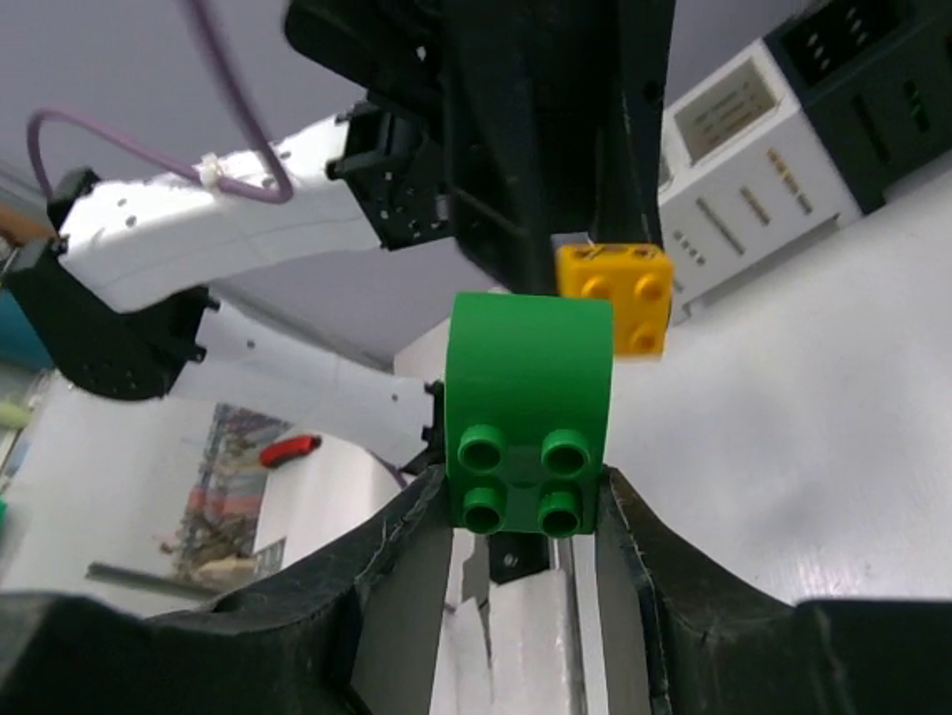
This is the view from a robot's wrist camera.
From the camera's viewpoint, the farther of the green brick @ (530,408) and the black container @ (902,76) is the black container.
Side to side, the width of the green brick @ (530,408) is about 32 millimeters.
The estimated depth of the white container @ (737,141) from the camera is 486 millimeters.
